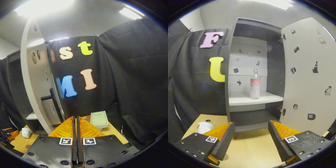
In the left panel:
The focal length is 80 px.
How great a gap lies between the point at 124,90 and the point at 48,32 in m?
1.50

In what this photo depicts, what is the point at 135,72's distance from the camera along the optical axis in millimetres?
679

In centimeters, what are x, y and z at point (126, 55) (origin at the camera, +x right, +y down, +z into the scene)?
(52.0, -38.2, 71.6)

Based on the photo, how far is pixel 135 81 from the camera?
69.5 centimetres

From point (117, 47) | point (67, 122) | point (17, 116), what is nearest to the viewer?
point (67, 122)

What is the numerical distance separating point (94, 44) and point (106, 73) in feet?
1.87

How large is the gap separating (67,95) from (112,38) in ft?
3.56

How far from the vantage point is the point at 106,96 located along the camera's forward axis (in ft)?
3.20

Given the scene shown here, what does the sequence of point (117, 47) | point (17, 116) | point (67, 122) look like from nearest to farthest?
point (67, 122) → point (17, 116) → point (117, 47)

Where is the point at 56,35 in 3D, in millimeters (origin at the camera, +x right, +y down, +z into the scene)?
(-413, -895, 890)

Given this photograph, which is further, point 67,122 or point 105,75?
point 105,75

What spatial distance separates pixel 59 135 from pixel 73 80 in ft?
2.79

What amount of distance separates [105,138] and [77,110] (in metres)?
0.92

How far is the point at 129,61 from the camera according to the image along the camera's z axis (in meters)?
0.71

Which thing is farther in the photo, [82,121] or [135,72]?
[135,72]

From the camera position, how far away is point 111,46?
86.6 cm

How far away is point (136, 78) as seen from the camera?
0.68 meters

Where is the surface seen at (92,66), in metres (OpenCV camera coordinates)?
(0.114, -0.272, 0.985)

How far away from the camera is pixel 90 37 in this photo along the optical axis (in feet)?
3.36

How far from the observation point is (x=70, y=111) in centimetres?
88.0

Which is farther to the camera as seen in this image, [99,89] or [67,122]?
[99,89]

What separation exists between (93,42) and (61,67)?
2.360 feet

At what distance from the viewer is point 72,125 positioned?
98 millimetres
